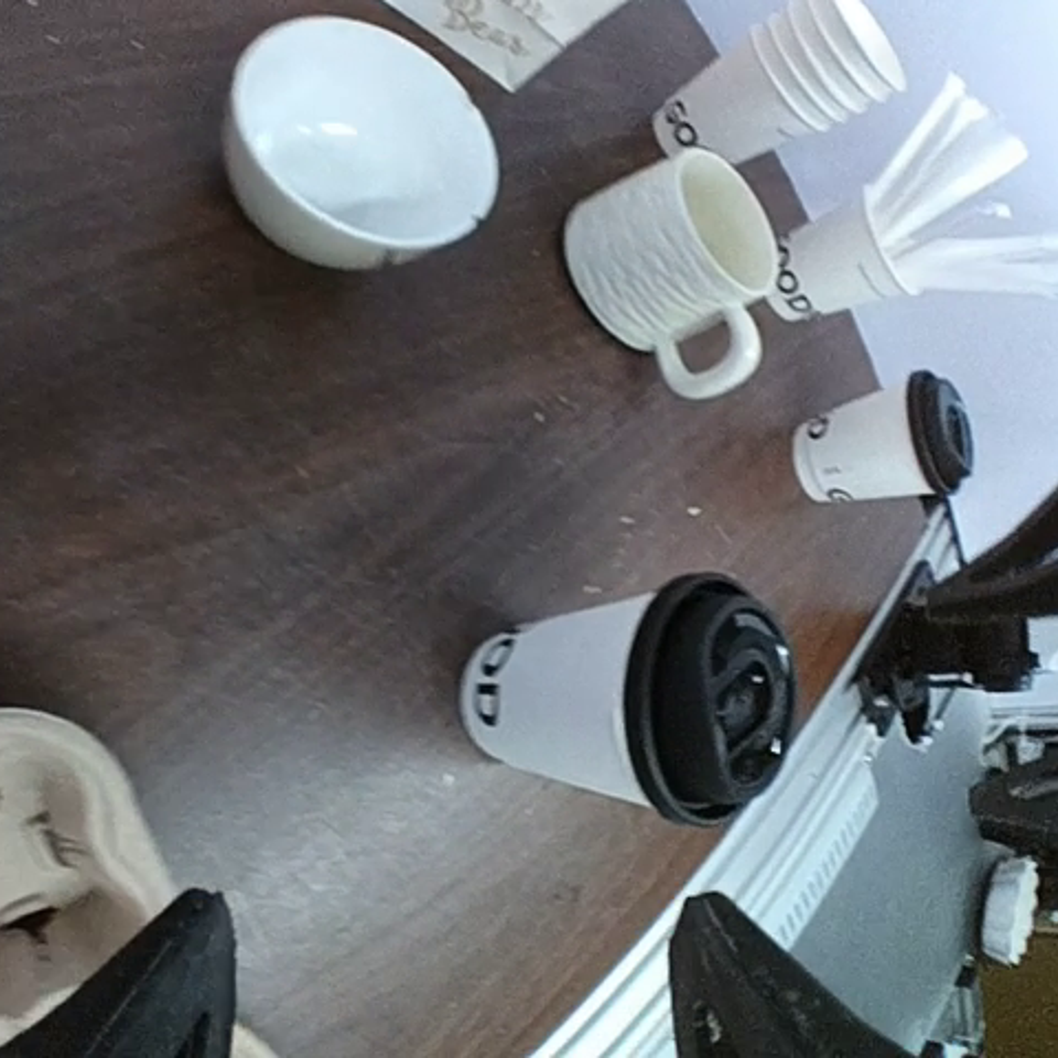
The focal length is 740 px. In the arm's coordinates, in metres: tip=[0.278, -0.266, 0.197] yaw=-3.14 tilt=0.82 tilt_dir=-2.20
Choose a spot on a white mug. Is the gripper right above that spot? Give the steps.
White mug: pixel (671, 247)
Spot straight below the gripper: (177, 785)
Gap right in the image ≈ 0.199 m
Gap up in the image ≈ 0.254 m
Image right, in the arm's axes = (cos(yaw), sin(yaw)) = (cos(-3.14), sin(-3.14)) = (-1.000, -0.002)
Image up, in the arm's axes = (-sin(yaw), cos(yaw)) = (0.002, -1.000)
Move = gap right × image right + gap up × image up = 0.199 × (-1.000, -0.002) + 0.254 × (0.002, -1.000) = (-0.198, -0.254) m
New position = tip + move = (0.278, -0.266) + (-0.198, -0.254) = (0.080, -0.520) m
Distance to move = √((-0.198)² + (-0.254)²) = 0.322 m
Lined up (within 0.02 m)? 0.322 ≥ 0.02, so no
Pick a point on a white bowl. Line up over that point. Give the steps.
White bowl: pixel (362, 153)
Spot straight below the gripper: (177, 785)
Gap right in the image ≈ 0.049 m
Gap up in the image ≈ 0.277 m
Image right, in the arm's axes = (cos(yaw), sin(yaw)) = (cos(-3.14), sin(-3.14)) = (-1.000, -0.002)
Image up, in the arm's axes = (-sin(yaw), cos(yaw)) = (0.002, -1.000)
Move = gap right × image right + gap up × image up = 0.049 × (-1.000, -0.002) + 0.277 × (0.002, -1.000) = (-0.048, -0.277) m
New position = tip + move = (0.278, -0.266) + (-0.048, -0.277) = (0.230, -0.543) m
Distance to move = √((-0.048)² + (-0.277)²) = 0.281 m
Lined up before the move (within 0.02 m)? 0.281 ≥ 0.02, so no
